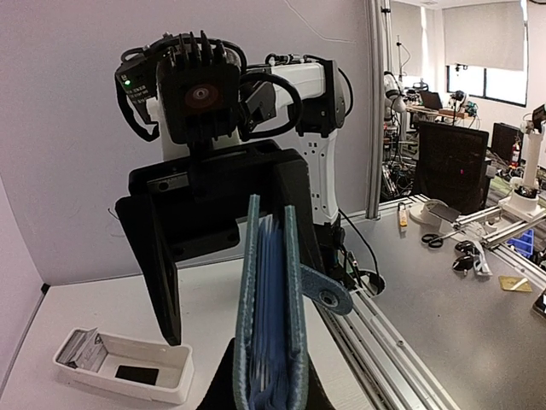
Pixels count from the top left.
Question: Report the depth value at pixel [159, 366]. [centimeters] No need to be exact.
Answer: 45 cm

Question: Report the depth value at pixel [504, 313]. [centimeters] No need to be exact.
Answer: 45 cm

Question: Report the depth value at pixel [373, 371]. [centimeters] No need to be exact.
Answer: 41 cm

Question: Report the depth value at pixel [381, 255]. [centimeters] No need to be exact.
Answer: 71 cm

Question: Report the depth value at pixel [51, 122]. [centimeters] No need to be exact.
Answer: 56 cm

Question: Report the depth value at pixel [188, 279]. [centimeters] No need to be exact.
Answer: 70 cm

